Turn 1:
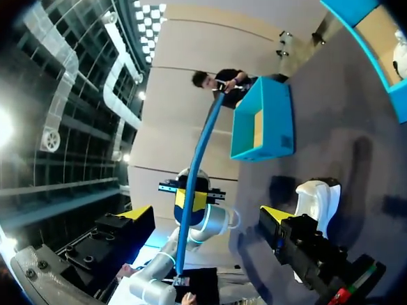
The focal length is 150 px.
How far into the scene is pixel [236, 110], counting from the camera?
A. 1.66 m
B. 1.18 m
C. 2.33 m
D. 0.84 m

D

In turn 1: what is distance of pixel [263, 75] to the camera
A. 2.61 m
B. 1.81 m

B

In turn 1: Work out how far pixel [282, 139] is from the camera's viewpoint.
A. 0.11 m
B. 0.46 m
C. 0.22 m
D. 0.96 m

B

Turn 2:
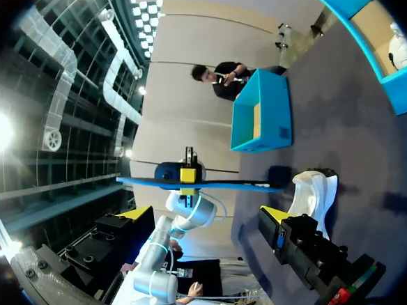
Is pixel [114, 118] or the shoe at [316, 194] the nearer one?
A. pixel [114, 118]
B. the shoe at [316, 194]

B

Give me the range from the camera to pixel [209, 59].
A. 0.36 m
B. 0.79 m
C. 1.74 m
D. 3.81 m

C

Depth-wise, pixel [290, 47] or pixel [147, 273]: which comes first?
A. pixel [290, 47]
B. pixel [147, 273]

B

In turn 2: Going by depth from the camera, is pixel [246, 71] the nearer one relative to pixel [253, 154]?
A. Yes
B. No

B

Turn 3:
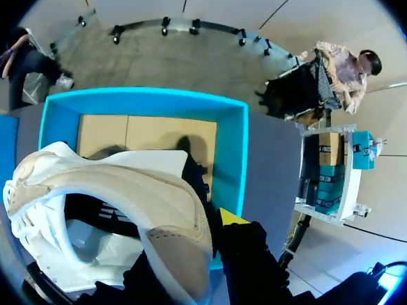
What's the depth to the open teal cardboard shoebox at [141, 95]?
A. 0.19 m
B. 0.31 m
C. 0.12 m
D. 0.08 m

A

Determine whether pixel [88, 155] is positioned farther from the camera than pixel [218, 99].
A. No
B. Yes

B

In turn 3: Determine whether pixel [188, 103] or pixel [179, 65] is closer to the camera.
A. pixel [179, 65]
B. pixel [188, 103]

B

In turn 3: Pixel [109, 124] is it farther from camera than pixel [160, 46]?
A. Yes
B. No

B

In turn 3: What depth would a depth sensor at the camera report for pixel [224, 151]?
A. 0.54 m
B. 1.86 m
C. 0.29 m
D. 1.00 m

C

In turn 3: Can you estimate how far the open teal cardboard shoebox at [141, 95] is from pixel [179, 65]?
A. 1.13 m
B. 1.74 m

A

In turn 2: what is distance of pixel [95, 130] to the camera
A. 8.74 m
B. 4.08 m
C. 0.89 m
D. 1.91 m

B

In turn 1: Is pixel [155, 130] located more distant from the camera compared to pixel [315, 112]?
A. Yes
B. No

A

